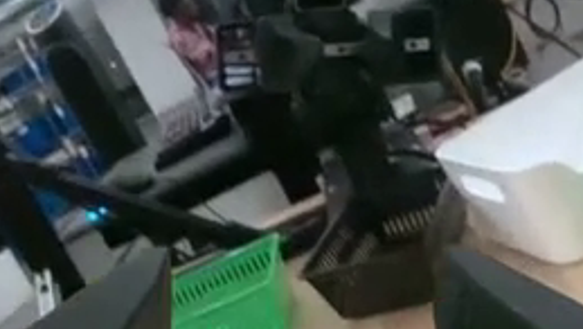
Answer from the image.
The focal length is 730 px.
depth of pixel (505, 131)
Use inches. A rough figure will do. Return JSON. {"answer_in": 25}
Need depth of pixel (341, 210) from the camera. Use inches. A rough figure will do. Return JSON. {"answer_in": 28}
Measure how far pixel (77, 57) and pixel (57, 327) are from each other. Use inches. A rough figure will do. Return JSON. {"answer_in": 76}
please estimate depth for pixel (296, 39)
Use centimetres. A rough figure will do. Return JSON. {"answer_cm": 57}
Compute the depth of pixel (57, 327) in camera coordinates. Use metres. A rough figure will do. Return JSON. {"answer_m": 0.07}
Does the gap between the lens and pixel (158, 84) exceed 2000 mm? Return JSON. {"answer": true}
